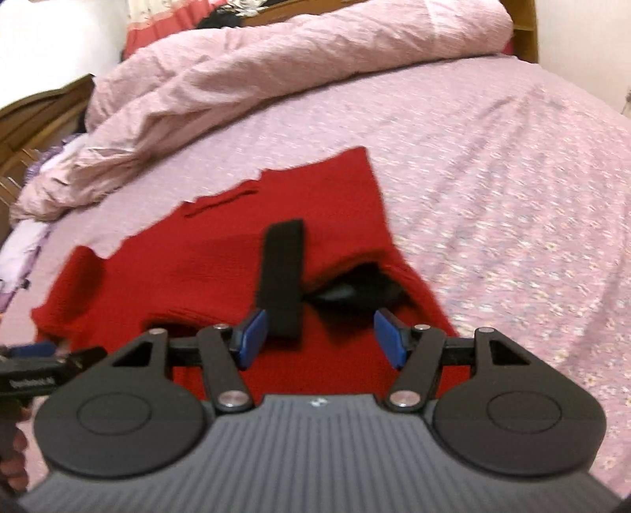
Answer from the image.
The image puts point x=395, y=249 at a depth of 9.0 inches.
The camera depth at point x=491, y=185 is 10.5 inches.
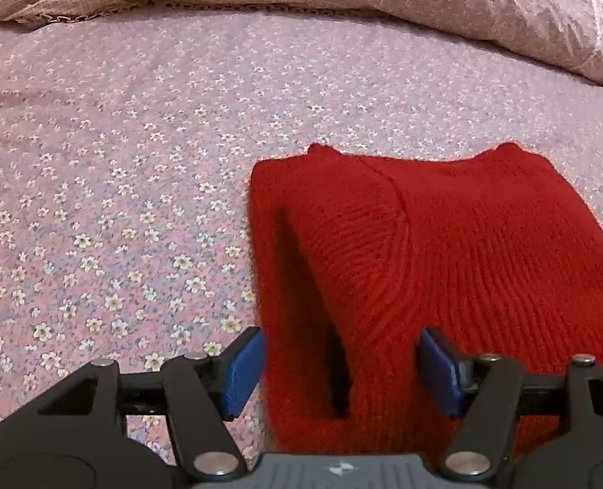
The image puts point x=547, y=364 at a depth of 5.7 inches.
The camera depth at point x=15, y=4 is 17.0 inches.
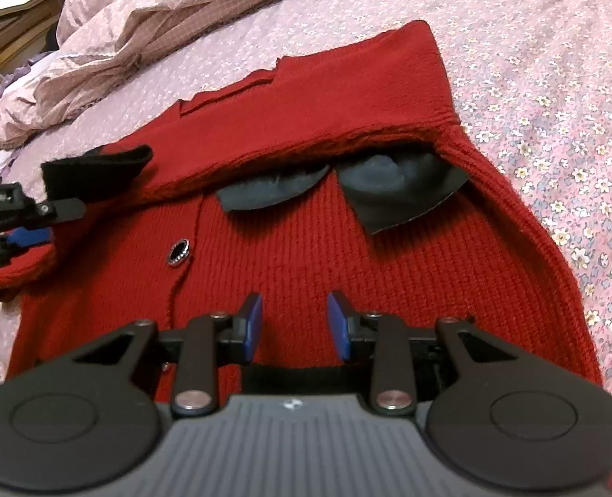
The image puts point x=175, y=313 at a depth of 7.6 inches.
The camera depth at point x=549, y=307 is 4.7 inches.
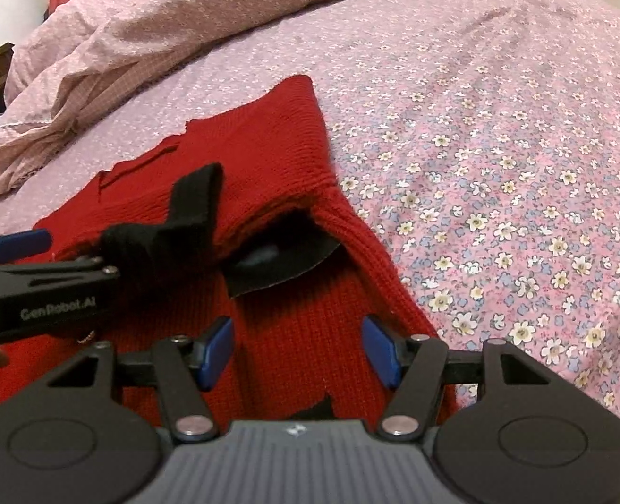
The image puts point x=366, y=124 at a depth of 10.2 inches.
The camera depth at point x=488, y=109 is 8.8 inches.
